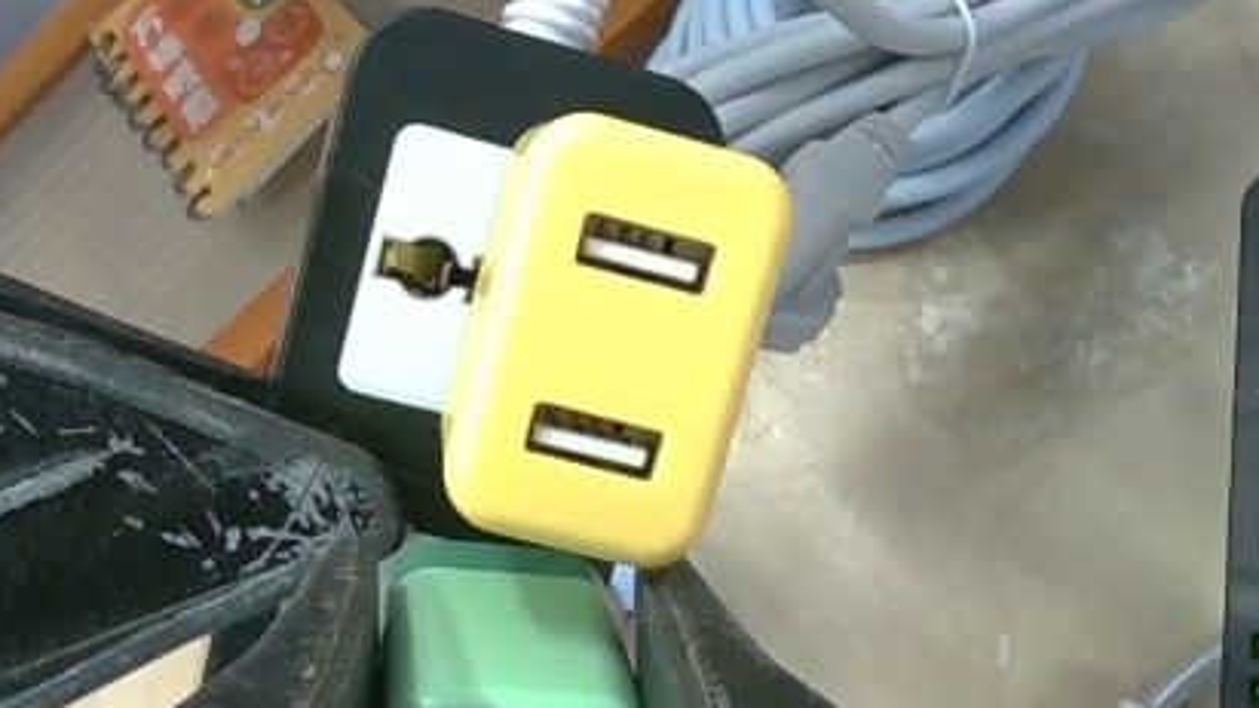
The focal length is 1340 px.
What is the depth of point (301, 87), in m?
0.438
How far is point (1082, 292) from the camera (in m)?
0.349
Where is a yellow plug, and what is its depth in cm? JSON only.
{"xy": [644, 216], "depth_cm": 12.7}
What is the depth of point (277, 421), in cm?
15.7
